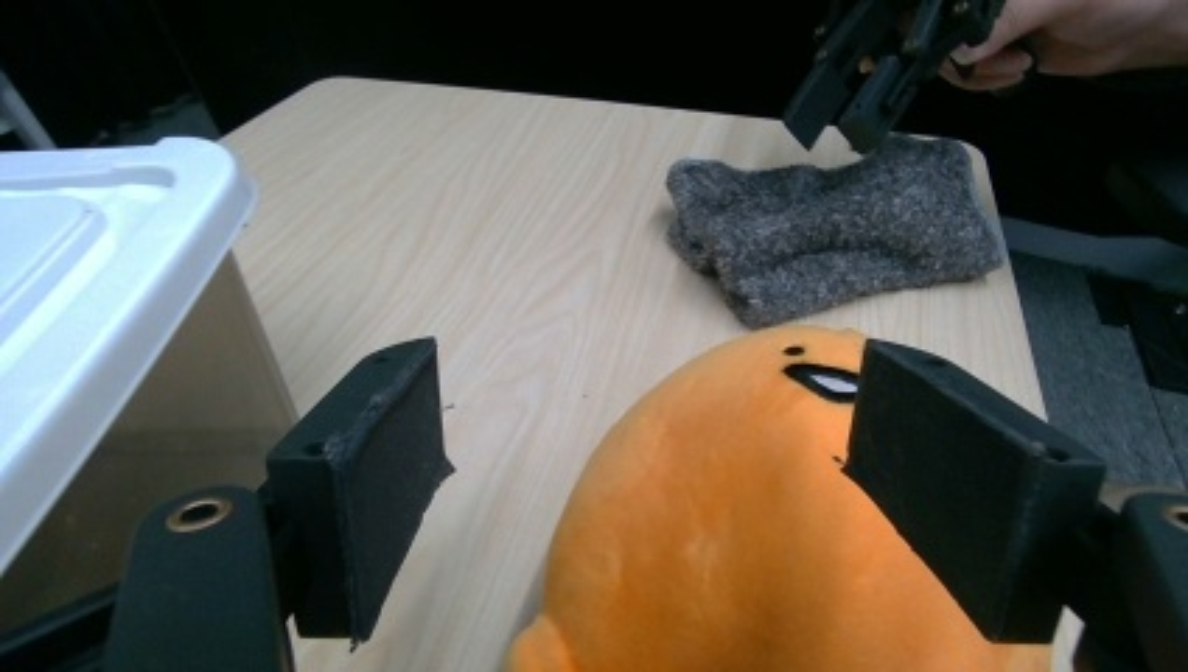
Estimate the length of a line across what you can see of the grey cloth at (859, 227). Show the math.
Actual size ≈ 16.8 cm
Edge pixels: (675, 249), (981, 213)
Apparent size = √((981 - 675)² + (249 - 213)²) = 308 px
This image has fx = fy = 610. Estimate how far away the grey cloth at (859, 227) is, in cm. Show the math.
Depth = focal length × actual size / apparent size = 610 × 16.8 / 308 = 33.3 cm
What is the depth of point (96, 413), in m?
0.131
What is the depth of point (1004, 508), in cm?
6.9
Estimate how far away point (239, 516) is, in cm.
6.2
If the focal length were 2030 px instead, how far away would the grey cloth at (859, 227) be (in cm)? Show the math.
Depth = focal length × actual size / apparent size = 2030 × 16.8 / 308 = 110.7 cm
